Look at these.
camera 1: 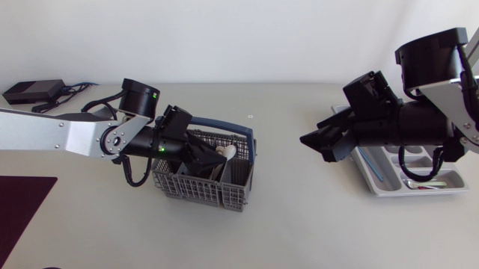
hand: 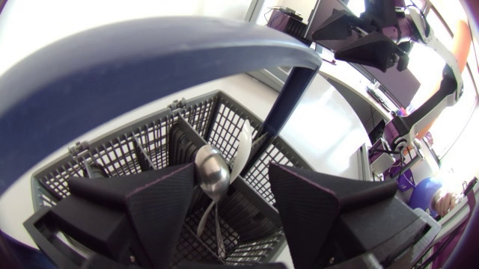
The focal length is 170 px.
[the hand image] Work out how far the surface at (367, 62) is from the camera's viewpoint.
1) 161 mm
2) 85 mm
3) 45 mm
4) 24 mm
1
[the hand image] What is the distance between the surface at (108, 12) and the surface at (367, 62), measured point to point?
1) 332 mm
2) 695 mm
2
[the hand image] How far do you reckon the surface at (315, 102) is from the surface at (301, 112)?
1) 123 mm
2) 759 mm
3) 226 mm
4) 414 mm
1
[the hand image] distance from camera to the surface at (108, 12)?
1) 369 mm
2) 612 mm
1
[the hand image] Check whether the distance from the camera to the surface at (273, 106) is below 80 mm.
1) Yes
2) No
2
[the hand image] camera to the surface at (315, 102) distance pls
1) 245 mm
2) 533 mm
2
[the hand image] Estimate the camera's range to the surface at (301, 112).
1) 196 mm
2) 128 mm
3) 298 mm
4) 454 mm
4
